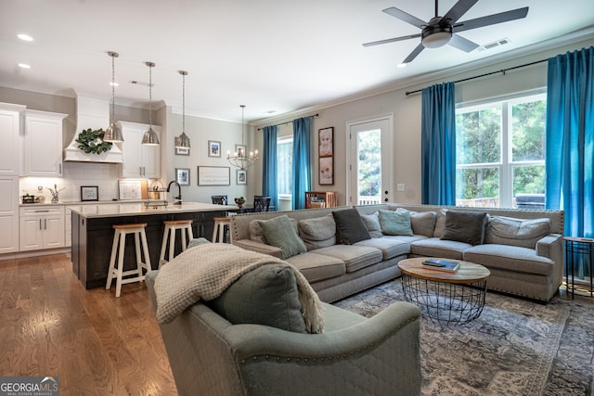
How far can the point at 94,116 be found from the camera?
5953 mm

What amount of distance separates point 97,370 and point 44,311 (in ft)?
4.80

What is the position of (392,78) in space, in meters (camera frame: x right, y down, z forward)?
(1.56, -1.97, 5.13)

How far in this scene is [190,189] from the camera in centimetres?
730

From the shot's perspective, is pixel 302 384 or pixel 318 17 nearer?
pixel 302 384

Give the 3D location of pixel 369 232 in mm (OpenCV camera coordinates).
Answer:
(992, 468, 4254)

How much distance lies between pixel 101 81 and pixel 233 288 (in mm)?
5577

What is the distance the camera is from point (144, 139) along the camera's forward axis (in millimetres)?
4727

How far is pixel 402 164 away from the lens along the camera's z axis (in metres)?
5.40

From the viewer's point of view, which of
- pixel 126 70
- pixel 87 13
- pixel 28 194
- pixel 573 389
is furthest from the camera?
pixel 28 194

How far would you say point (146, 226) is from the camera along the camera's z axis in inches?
159

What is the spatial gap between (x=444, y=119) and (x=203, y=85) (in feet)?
13.1

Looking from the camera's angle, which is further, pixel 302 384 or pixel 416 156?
pixel 416 156

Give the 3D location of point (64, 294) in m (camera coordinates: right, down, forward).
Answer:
(-2.57, 1.07, 3.45)

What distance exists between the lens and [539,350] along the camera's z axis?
223 centimetres

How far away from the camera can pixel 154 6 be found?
3002 millimetres

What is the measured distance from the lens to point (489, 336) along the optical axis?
8.03 ft

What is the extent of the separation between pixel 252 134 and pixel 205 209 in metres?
4.44

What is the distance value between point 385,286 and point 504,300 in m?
1.18

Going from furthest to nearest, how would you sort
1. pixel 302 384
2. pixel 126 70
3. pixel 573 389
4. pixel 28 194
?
pixel 28 194
pixel 126 70
pixel 573 389
pixel 302 384

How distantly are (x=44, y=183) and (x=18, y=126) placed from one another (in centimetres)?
110

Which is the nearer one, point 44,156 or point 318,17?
point 318,17

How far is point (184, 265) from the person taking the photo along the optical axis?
123 centimetres
